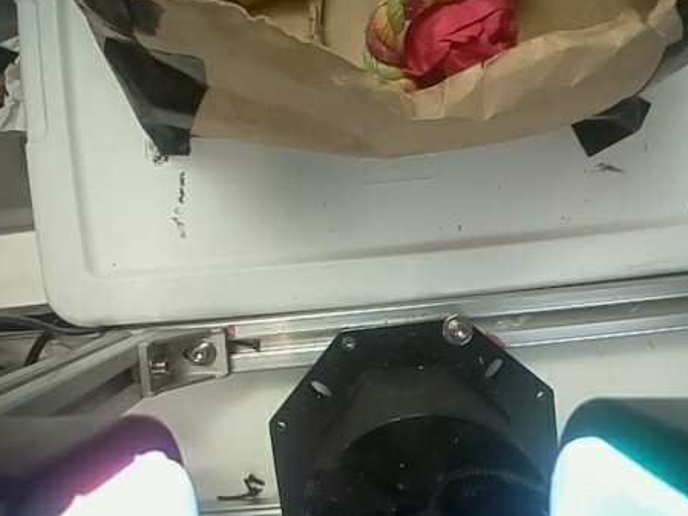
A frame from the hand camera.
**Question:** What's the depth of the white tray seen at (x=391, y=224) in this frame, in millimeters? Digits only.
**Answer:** 285

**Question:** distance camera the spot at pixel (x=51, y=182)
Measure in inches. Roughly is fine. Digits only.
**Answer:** 11

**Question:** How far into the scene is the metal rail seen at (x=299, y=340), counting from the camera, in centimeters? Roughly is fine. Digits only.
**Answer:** 29

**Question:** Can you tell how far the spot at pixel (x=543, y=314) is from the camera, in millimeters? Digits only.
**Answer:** 281

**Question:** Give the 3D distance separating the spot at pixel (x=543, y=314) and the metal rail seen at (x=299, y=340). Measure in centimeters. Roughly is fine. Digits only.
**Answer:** 14

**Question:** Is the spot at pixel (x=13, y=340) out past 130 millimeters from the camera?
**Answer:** yes

